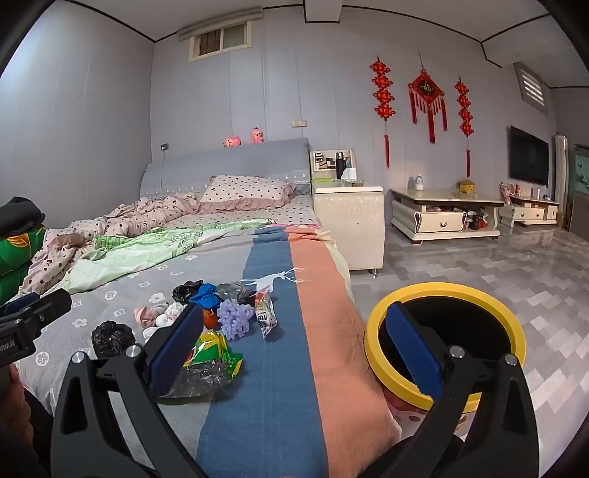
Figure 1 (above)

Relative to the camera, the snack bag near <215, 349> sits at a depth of 24 centimetres.
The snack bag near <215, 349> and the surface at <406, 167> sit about 272 centimetres from each other.
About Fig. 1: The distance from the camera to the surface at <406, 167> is 235 centimetres.
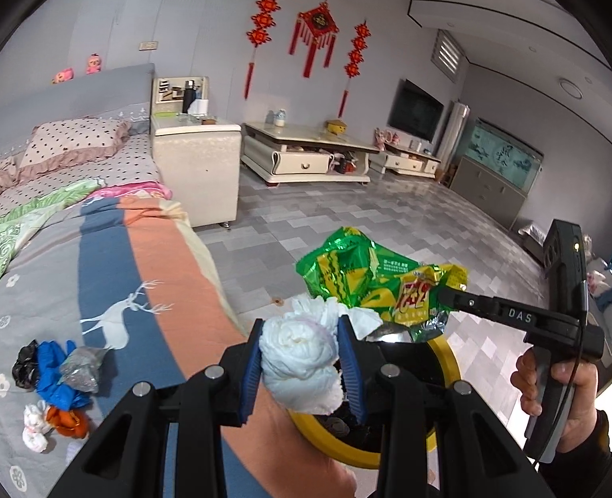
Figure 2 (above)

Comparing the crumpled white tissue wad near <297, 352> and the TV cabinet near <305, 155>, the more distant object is the TV cabinet.
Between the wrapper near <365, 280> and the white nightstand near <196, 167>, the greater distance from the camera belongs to the white nightstand.
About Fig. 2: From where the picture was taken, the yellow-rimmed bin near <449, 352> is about 32 centimetres away.
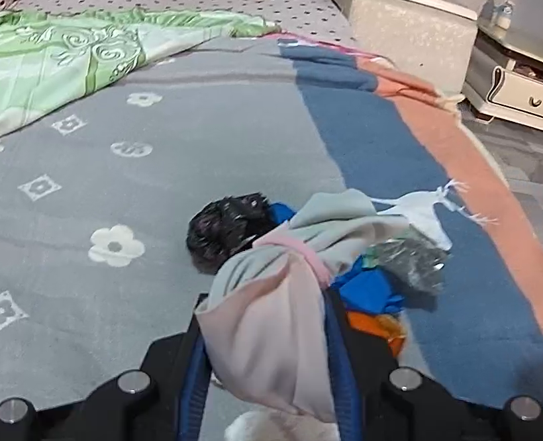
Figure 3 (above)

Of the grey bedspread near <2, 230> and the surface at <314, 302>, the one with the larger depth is the grey bedspread near <2, 230>.
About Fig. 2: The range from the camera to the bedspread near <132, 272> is 35 centimetres.
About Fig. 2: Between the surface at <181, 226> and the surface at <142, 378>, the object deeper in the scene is the surface at <181, 226>.
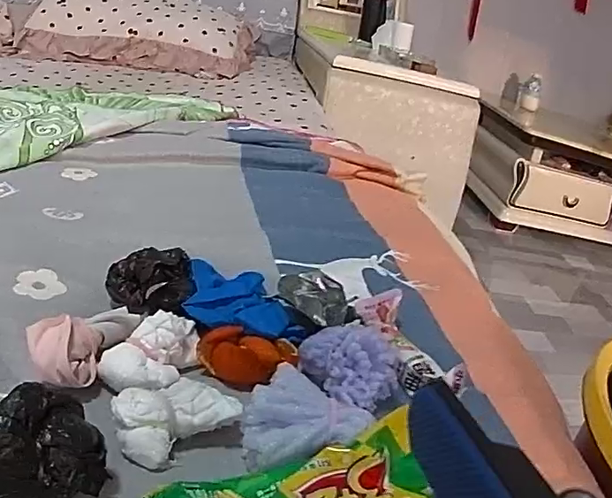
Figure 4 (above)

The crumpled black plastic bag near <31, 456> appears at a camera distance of 21 centimetres.
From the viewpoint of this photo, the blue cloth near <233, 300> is 41 centimetres away.
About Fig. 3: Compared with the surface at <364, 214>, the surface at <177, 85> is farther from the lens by 42 centimetres.
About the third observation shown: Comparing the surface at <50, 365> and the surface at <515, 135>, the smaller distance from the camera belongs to the surface at <50, 365>.
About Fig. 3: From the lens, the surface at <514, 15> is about 211 centimetres away.
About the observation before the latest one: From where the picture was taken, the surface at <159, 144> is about 44 centimetres away.
